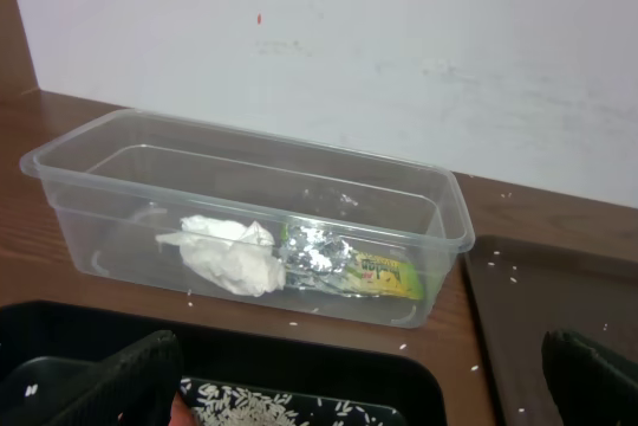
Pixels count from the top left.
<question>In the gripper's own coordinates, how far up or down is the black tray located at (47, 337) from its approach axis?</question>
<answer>Go 10.2 centimetres down.</answer>
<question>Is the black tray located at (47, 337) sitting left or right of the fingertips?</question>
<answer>I'm going with left.</answer>
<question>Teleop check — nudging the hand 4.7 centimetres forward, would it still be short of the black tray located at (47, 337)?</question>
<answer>yes</answer>
